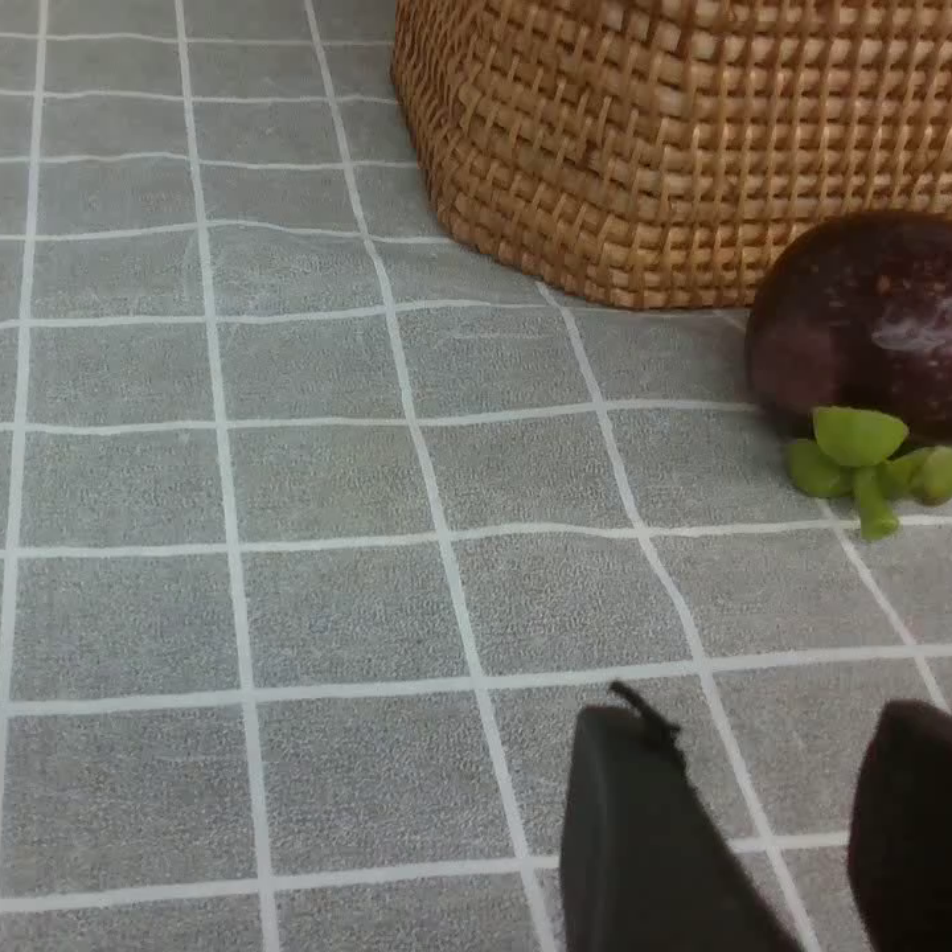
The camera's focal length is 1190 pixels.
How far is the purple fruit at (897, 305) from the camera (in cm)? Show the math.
Real span ~ 4.6 cm
Opposite edges: (884, 411), (909, 212)
Apparent span = sqrt((909 - 884)**2 + (411 - 212)**2) = 201 px
Depth = focal length * real span / apparent span = 1190 * 4.6 / 201 = 27.2 cm
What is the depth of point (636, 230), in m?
0.309
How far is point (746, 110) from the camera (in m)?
0.285
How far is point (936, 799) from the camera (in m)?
0.104
